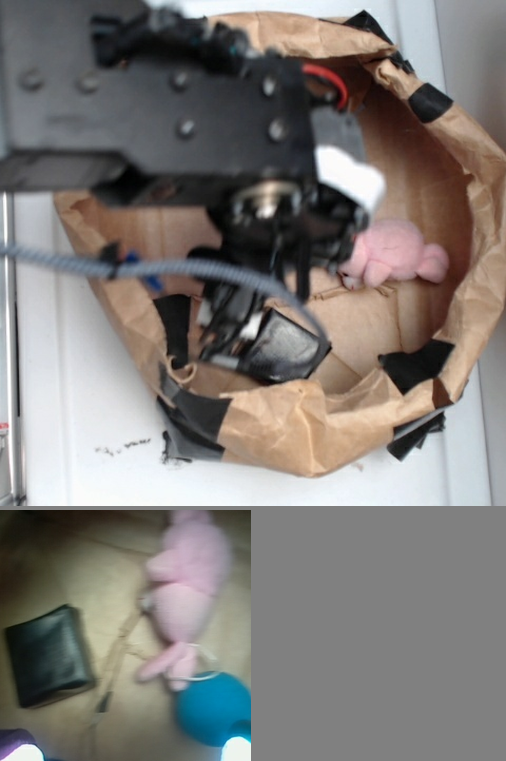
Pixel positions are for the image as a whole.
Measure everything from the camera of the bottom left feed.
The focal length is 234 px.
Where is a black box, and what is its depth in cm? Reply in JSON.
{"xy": [49, 655], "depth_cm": 12.7}
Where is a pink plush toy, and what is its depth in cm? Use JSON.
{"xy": [185, 595], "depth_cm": 11.6}
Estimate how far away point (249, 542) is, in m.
0.131
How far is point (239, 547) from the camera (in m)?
0.134
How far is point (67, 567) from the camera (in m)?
0.152
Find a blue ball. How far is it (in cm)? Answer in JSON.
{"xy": [213, 707], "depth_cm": 11.7}
